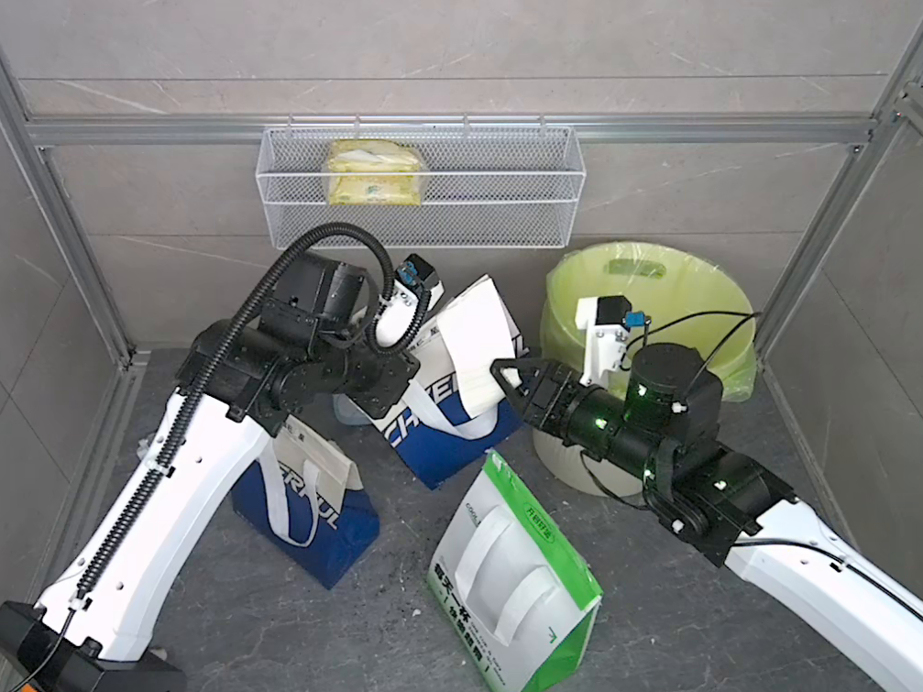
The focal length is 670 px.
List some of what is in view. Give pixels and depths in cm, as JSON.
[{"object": "yellow wet wipes pack", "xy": [360, 172], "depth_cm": 88.8}]
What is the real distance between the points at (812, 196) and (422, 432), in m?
0.753
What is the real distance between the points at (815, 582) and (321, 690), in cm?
59.7
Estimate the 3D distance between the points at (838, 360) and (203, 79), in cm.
104.1
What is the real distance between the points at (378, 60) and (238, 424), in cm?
63.0
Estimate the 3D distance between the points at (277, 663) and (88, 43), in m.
0.839
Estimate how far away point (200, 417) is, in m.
0.461
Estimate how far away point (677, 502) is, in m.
0.535
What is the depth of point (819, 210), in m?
1.044
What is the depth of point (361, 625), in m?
0.904
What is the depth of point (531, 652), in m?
0.725
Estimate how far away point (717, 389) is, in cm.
51.6
